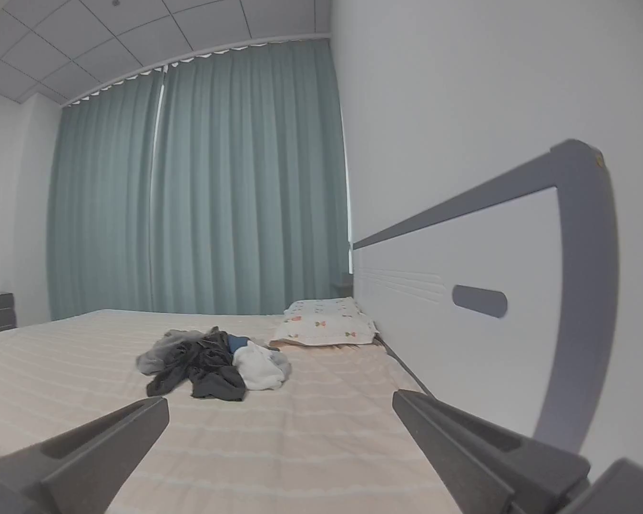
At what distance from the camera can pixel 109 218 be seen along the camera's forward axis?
1.805m

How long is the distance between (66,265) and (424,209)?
3.164 m

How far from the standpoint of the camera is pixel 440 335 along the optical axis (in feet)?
1.653

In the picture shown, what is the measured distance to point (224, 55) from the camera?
192.2cm

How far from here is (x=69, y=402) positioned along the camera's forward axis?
34.6 cm

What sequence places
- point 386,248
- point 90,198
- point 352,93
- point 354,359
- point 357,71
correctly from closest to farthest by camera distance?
1. point 354,359
2. point 386,248
3. point 357,71
4. point 352,93
5. point 90,198

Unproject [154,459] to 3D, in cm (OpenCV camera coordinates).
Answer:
(-27.0, 34.7, 27.4)

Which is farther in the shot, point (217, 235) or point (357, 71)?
point (217, 235)

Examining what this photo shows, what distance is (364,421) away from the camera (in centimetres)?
45.9

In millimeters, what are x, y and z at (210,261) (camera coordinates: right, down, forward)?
(-899, 28, 1873)

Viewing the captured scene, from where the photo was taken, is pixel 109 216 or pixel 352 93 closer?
pixel 352 93

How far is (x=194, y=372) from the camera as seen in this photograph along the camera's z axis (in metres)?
0.619

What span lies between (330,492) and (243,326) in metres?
1.100

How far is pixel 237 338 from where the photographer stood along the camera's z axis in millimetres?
746

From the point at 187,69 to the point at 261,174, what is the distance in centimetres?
147.0

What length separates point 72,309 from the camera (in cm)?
174.5

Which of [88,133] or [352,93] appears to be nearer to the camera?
[352,93]

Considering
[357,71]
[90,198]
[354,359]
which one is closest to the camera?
[354,359]

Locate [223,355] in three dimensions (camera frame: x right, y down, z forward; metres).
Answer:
(-0.295, 0.305, 0.682)

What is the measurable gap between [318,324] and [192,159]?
1.804m

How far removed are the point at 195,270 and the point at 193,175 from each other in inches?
32.49

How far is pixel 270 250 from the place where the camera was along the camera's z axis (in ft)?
6.240

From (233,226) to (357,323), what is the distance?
1.336 metres
